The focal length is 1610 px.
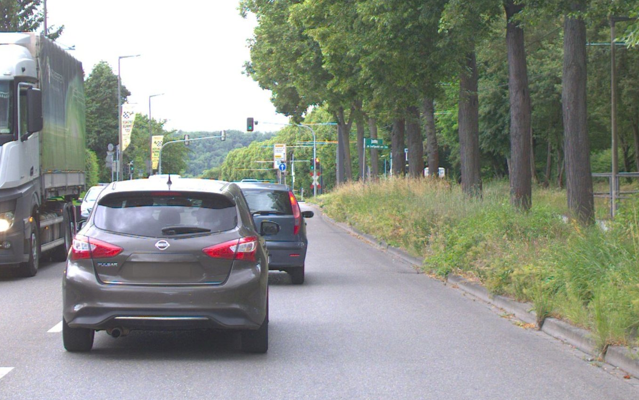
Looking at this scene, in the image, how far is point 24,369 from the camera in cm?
1273

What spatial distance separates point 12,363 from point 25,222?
42.1ft

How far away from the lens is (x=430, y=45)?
1635 inches

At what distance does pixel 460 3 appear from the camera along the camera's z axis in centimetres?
3809

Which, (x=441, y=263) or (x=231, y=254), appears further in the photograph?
(x=441, y=263)

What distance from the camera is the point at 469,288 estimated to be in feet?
76.9

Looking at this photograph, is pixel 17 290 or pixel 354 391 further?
pixel 17 290

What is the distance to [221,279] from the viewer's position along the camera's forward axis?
13.1 metres

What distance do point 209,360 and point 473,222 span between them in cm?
1583

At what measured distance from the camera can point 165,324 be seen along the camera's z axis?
12959mm

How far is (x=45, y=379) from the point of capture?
12090 millimetres

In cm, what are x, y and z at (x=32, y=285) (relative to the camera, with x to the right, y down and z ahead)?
(-412, 121, 2297)

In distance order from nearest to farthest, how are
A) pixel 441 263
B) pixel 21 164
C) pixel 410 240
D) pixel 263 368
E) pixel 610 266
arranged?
pixel 263 368, pixel 610 266, pixel 21 164, pixel 441 263, pixel 410 240

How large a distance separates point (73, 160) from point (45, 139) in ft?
11.9

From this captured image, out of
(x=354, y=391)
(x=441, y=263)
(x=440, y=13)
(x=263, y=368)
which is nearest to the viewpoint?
(x=354, y=391)

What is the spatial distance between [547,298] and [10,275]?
11507 millimetres

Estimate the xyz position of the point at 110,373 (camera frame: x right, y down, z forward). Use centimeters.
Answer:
(-167, 137, 1279)

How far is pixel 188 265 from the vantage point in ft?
42.9

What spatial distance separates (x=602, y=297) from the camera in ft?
53.0

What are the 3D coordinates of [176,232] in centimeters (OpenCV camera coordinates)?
(-117, 26, 1320)

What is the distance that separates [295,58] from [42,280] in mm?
36797

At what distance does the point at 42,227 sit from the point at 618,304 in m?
12.5

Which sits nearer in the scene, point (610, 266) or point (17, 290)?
point (610, 266)
